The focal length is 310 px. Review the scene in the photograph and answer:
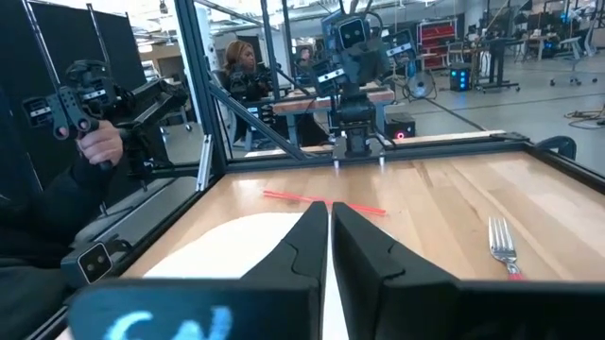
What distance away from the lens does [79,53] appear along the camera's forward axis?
2.463m

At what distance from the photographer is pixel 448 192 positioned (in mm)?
557

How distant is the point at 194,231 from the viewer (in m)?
0.552

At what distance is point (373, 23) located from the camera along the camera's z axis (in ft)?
1.792

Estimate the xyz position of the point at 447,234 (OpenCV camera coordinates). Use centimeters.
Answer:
(20.7, 9.3, 43.1)

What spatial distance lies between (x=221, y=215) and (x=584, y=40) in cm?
580.1

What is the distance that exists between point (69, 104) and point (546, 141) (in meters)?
0.911

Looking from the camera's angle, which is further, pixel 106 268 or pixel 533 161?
pixel 533 161

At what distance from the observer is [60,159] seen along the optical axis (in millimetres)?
2220

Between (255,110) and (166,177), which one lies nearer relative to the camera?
(166,177)

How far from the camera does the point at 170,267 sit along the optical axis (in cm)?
44.7

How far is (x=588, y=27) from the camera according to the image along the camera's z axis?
13.811 feet

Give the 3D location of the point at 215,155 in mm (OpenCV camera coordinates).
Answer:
(-227, -36, 814)

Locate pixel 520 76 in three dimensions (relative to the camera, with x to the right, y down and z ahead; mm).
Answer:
(3240, -1369, 4494)

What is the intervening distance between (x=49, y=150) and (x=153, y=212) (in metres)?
0.828

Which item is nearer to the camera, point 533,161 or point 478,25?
point 533,161

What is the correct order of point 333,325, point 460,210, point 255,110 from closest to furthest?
point 333,325
point 460,210
point 255,110

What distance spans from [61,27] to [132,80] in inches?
29.53

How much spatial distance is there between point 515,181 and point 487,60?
4.874 metres

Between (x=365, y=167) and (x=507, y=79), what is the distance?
4958mm

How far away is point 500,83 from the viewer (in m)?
4.543

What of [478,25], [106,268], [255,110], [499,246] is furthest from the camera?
[478,25]

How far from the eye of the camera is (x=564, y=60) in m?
4.358
